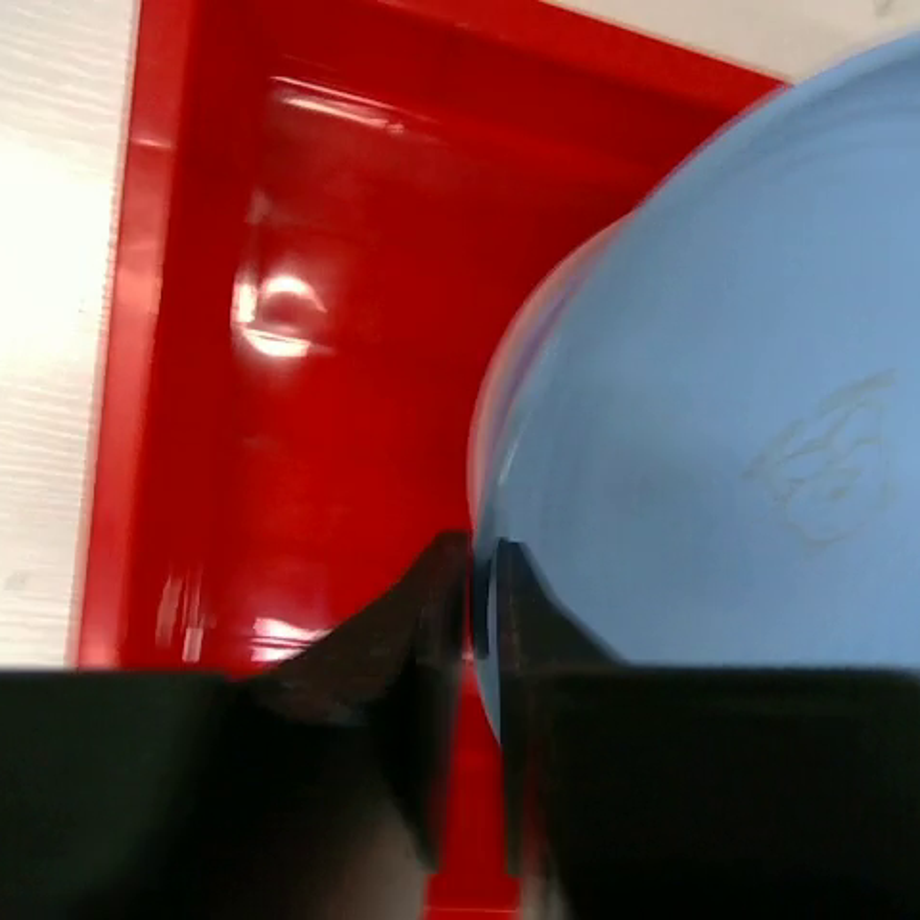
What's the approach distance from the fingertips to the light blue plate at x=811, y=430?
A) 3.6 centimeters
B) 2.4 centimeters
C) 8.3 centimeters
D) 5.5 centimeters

A) 3.6 centimeters

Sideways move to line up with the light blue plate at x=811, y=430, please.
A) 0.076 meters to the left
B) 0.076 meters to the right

B) 0.076 meters to the right

